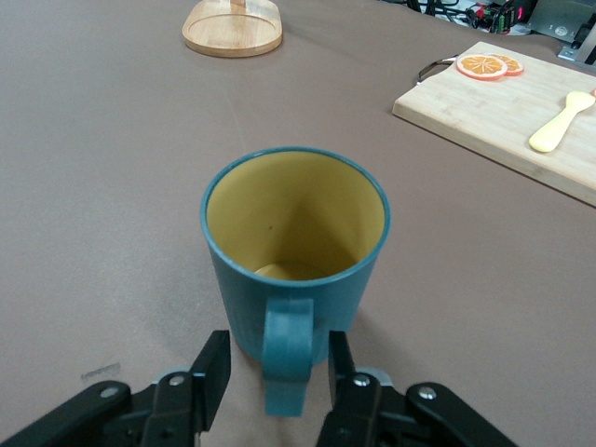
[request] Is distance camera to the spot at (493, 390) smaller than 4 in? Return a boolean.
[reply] False
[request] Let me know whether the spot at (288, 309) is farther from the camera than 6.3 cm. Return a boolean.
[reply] True
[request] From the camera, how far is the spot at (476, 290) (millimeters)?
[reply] Roughly 246 mm from the viewpoint.
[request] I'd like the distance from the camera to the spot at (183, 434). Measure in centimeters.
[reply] Looks like 8.5 cm.
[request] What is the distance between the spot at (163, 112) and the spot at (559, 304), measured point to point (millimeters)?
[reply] It's about 384 mm.
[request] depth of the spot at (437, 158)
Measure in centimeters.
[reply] Depth: 34.3 cm.
